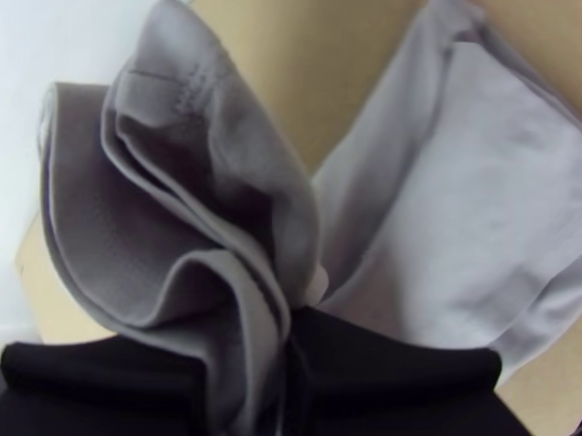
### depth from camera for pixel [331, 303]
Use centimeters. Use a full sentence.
Pixel [331, 303] lies at roughly 17.2 centimeters from the camera.

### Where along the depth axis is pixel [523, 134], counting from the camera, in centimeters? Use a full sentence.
The depth of pixel [523, 134] is 13.2 centimeters.

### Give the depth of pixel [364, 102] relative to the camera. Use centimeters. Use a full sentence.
The estimated depth of pixel [364, 102] from the camera is 19.1 centimeters.

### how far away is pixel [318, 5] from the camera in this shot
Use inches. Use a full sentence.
From where the picture was taken, pixel [318, 5] is about 7.6 inches away.

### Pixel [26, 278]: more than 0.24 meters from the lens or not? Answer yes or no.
yes

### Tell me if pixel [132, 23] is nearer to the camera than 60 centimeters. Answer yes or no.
yes

